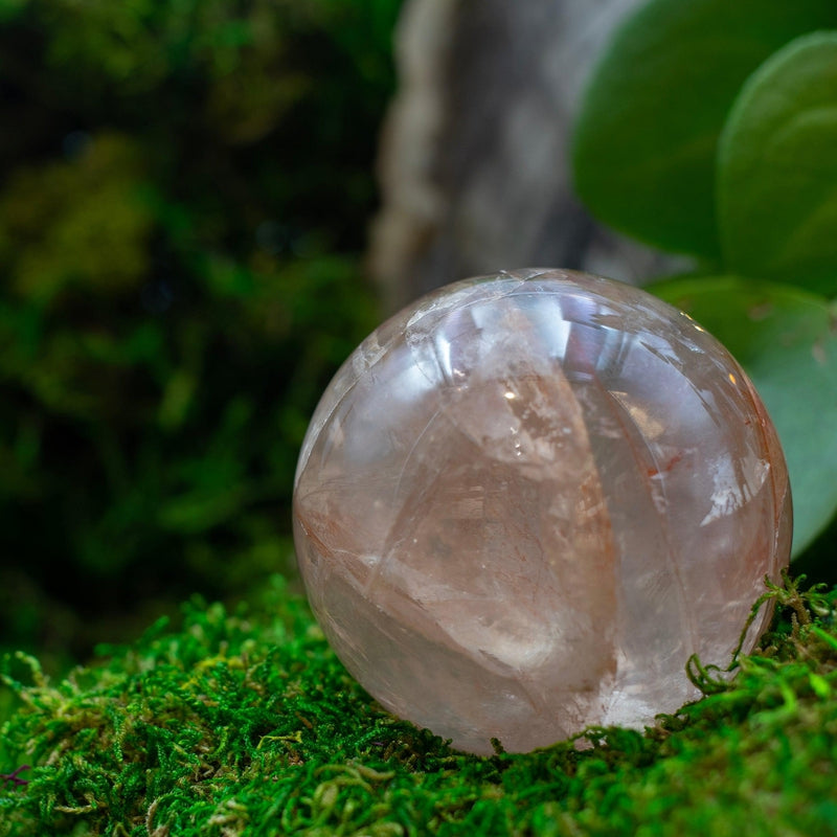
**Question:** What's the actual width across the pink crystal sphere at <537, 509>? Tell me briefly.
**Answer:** About 59 mm, judging by the image.

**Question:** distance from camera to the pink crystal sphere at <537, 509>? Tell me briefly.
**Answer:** Looks like 159 mm.

